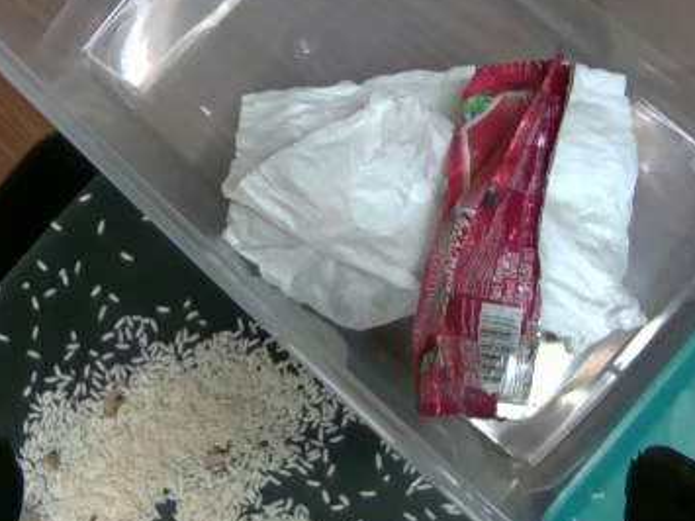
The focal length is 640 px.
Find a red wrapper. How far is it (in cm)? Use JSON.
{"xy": [474, 330], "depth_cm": 23.9}
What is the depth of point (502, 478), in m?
0.271
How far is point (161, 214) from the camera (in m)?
0.205
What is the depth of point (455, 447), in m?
0.233
